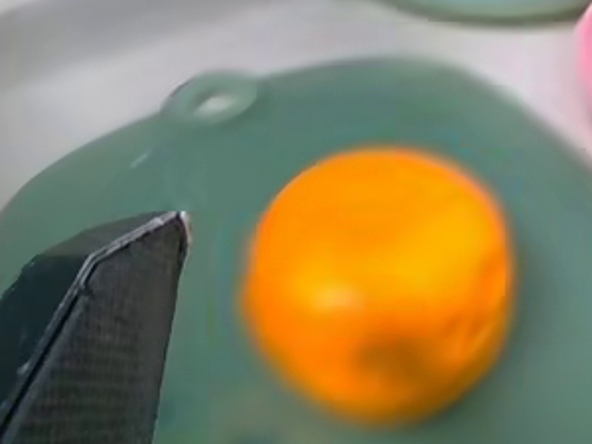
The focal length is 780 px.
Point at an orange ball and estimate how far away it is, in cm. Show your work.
Position in the image: (381, 263)
Edges: (355, 422), (404, 150)
Span in pixels = sqrt((404 - 355)^2 + (422 - 150)^2) = 276 px
True span: about 7.0 cm
Distance = focal length * true span / span in pixels = 780 * 7.0 / 276 = 19.8 cm
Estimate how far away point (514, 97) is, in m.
0.313
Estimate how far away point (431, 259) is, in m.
0.181
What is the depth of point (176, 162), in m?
0.289
